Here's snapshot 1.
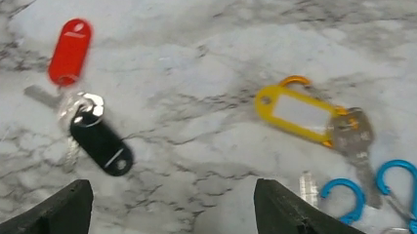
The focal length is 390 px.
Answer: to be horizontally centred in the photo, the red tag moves right.
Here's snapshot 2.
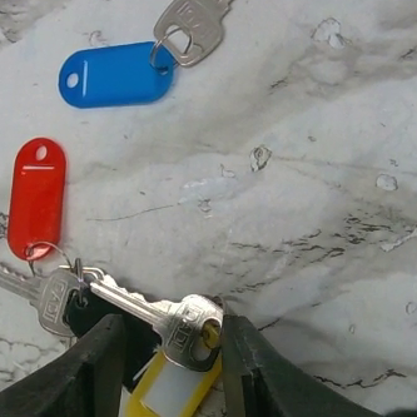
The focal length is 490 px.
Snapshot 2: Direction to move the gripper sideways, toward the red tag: left.
